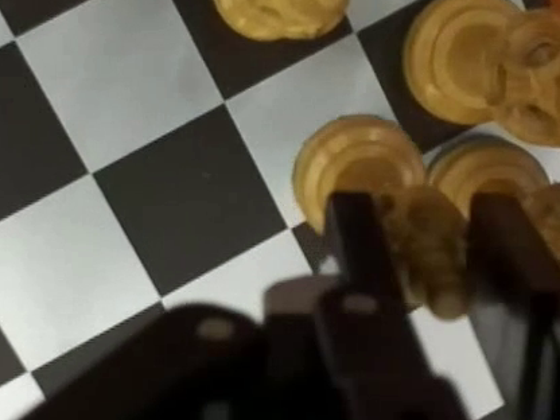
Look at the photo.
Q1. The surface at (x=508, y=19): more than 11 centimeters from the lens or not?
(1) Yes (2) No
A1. (1)

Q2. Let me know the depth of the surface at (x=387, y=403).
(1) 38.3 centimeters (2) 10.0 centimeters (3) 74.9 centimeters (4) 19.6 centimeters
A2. (2)

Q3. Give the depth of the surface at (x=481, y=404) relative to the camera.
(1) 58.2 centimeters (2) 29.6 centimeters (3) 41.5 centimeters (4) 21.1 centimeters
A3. (2)

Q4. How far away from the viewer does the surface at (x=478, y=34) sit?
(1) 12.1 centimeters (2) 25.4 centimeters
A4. (2)

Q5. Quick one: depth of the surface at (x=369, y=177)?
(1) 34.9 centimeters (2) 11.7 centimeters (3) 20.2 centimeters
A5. (3)

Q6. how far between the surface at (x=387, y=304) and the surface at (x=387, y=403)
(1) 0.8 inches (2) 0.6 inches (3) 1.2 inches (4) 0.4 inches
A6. (3)

